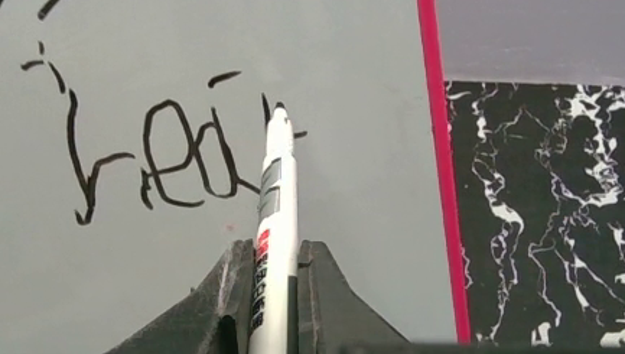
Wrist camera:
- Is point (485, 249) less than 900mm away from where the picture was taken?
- Yes
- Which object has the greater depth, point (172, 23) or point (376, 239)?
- Point (376, 239)
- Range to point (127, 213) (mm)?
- 225mm
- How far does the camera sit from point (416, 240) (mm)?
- 242mm
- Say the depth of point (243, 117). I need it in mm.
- 212mm
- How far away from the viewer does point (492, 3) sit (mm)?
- 591mm
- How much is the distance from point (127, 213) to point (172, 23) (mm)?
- 72mm
